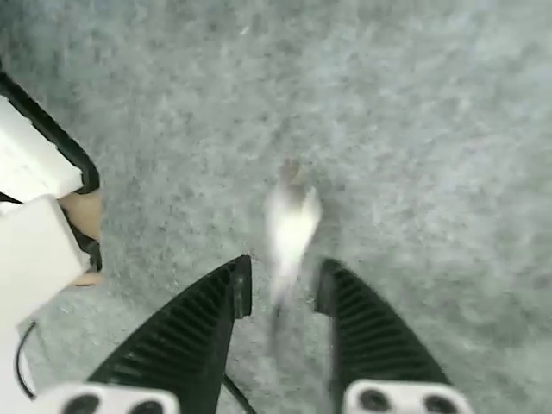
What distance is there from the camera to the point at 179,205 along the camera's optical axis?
17.4 cm

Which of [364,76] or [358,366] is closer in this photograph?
[358,366]

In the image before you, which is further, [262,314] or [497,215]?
[262,314]

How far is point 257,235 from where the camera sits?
170 mm

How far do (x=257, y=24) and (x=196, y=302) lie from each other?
0.088 metres

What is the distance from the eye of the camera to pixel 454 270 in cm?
15.1

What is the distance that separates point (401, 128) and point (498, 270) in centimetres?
6.6

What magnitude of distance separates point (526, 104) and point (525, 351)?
0.343ft

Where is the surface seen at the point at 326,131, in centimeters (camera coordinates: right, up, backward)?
(1.9, 2.5, -13.7)

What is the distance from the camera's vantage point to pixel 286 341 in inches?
7.74

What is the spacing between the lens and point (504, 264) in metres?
0.144

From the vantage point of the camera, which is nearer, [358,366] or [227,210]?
[358,366]

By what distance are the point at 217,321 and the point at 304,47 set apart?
3.44 inches

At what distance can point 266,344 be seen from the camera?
20.2 cm

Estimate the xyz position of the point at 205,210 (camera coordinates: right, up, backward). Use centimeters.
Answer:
(-2.9, -0.3, -17.1)

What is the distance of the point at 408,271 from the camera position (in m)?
0.157

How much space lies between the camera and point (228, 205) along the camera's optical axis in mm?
166

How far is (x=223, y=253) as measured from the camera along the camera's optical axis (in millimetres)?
181

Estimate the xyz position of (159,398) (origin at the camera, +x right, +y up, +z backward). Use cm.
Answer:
(-2.1, -3.6, -7.2)

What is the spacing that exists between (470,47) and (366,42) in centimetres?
2.9

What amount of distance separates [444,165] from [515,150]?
0.068ft

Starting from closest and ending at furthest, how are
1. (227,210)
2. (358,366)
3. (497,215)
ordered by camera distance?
1. (358,366)
2. (497,215)
3. (227,210)

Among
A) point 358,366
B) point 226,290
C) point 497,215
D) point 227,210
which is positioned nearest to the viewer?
point 358,366
